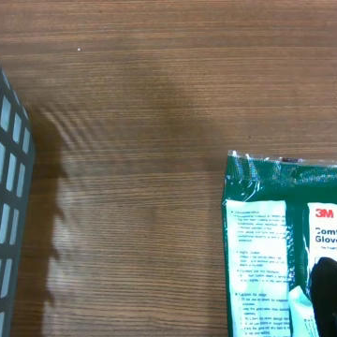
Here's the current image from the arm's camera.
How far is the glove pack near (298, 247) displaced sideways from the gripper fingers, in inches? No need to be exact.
5 to the right

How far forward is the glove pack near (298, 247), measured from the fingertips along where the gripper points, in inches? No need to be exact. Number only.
5

